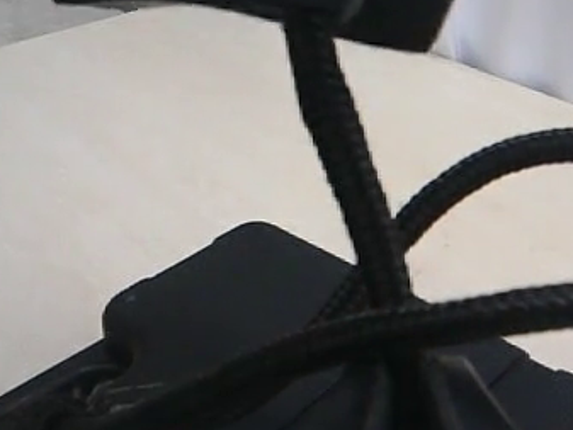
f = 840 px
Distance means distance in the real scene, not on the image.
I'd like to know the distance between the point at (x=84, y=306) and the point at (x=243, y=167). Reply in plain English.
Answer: The Euclidean distance from the point at (x=84, y=306) to the point at (x=243, y=167) measures 148mm.
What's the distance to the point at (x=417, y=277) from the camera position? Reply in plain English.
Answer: The estimated depth of the point at (x=417, y=277) from the camera is 409mm.
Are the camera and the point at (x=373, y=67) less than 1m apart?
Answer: yes
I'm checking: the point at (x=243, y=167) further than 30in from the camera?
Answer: no
